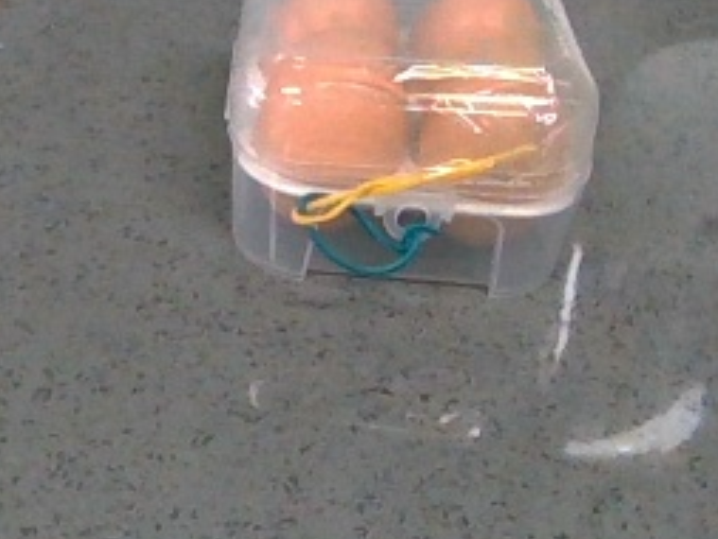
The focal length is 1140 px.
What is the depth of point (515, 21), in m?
0.326
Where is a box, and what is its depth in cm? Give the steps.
Position in the image: (412, 97)
Edges: (228, 99), (595, 130)
Apparent size = √((595 - 228)² + (130 - 99)²) = 368 px
Actual size ≈ 9.9 cm
Depth = focal length × actual size / apparent size = 1140 × 9.9 / 368 = 30.7 cm
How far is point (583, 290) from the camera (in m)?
0.325
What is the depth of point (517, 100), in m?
0.298
